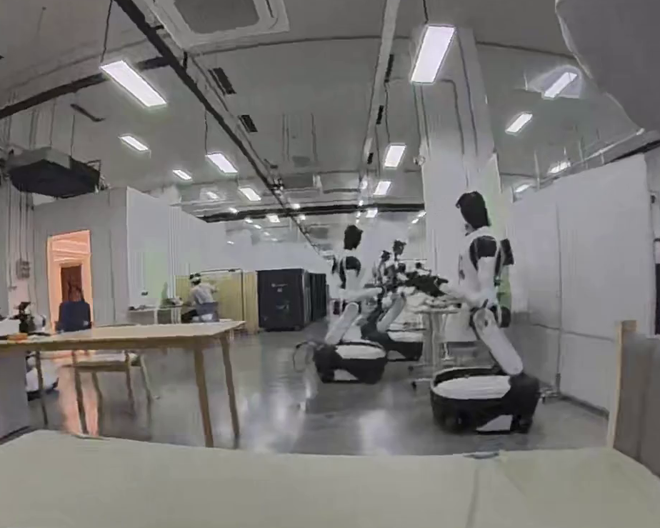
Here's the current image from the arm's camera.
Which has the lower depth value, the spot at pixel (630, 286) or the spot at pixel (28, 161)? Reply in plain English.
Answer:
Looks like the spot at pixel (630, 286).
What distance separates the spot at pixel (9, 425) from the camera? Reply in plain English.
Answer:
It's 2.09 meters away.
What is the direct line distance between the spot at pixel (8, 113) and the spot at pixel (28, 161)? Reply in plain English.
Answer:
It comes to 1.44 meters.
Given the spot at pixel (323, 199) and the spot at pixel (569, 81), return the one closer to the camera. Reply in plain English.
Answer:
The nearer one is the spot at pixel (569, 81).
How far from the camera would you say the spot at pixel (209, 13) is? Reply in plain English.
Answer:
It's about 2.95 meters away.
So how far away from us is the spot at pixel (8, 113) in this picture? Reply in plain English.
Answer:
4.15 meters.
